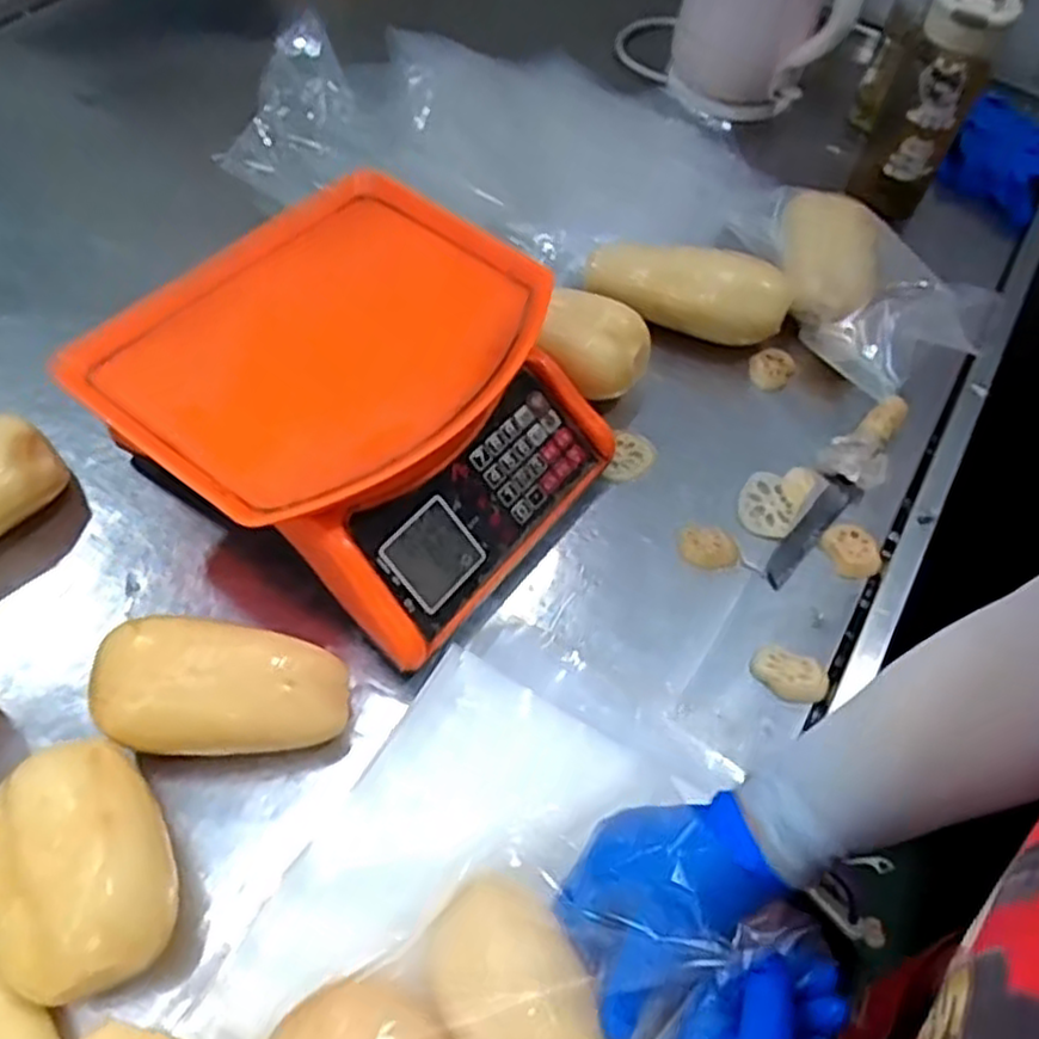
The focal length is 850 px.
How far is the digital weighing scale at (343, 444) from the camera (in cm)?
59.3
